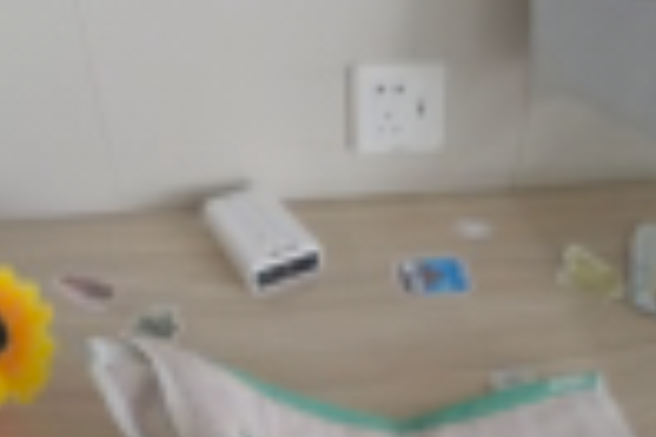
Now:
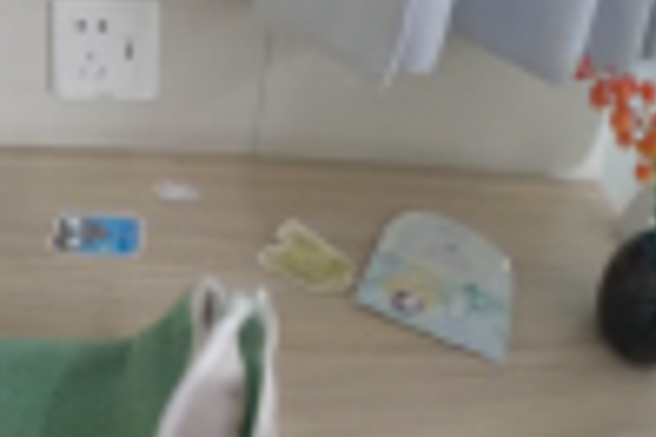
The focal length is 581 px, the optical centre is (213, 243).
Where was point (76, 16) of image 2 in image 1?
[375, 82]
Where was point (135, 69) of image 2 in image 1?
[426, 124]
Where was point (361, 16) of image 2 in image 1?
[646, 93]
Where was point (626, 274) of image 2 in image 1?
out of view
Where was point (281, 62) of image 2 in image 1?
[536, 107]
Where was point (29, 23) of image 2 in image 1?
[329, 89]
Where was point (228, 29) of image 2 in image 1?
[496, 83]
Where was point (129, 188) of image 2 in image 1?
[435, 230]
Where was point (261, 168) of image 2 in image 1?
[525, 198]
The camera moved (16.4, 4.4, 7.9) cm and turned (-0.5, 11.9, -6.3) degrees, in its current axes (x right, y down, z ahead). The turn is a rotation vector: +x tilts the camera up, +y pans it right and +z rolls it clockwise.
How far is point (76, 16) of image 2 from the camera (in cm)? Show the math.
Match in image 1: (375, 82)
Lens distortion: too large to triangulate
Estimated depth ~ 43.3 cm
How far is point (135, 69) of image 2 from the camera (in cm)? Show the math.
Match in image 1: (426, 124)
Lens distortion: too large to triangulate
Estimated depth ~ 46.6 cm
